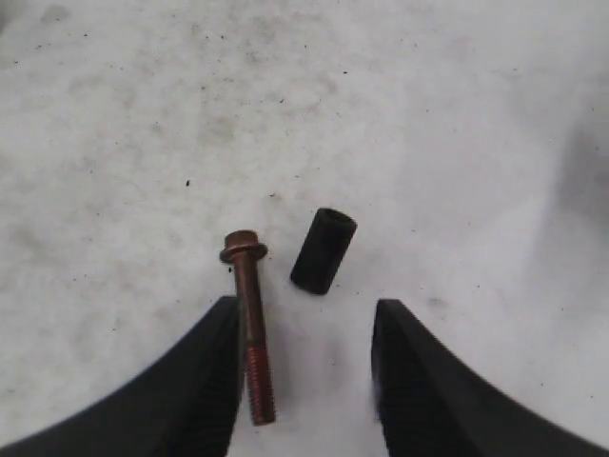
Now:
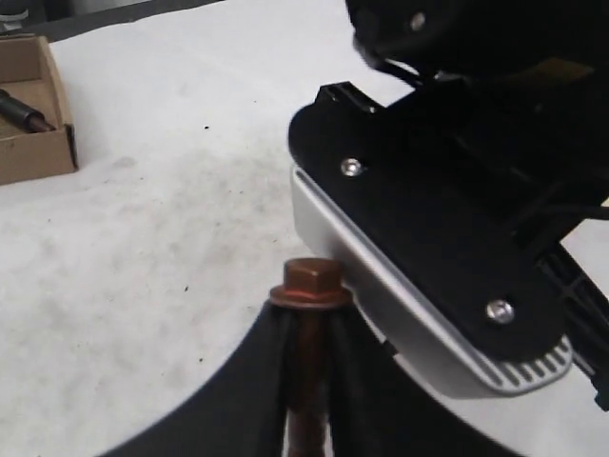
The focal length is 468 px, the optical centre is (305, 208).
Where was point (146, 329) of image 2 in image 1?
[154, 241]
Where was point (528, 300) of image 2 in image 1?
moved
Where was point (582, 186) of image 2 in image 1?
moved
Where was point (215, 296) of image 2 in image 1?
[226, 185]
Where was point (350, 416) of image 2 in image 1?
on the gripper
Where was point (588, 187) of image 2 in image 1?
moved
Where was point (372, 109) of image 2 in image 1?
moved
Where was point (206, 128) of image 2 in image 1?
out of view
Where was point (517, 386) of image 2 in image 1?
out of view
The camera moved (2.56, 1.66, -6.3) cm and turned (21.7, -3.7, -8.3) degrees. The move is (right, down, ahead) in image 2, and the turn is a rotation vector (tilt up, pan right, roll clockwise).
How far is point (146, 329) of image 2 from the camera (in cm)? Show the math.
In image 1: (154, 241)
Lens distortion: small
Corrected for the turn = (154, 241) rotated by (-21.7, 3.7, 8.3) degrees = (157, 407)
Shift in y = 407 − 329 = 78 px
Pixels from centre = 407 − 208 = 199 px
Depth = (focal length × move down − pixels from centre × move ahead) / shift = (468 × 1.66 − 199 × (-6.3)) / 78 = (776.88 − (-1253.7)) / 78 = 2030.58 / 78 = 26.0 cm
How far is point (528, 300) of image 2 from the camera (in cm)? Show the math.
In image 1: it moved, so can't triangulate
Depth ≈ 9.7 cm
